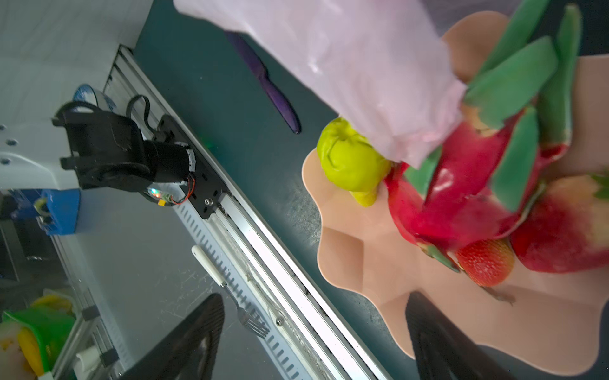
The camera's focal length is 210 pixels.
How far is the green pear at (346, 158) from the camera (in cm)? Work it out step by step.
Actual size: about 6.4 cm
Opposite edges: (320, 135), (378, 186)
Apparent size = sqrt((378 - 320)^2 + (186 - 135)^2) = 77 px
Depth = focal length * actual size / apparent size = 210 * 6.4 / 77 = 17.5 cm
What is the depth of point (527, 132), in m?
0.127
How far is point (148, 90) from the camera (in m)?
0.436
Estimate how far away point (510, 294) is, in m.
0.184
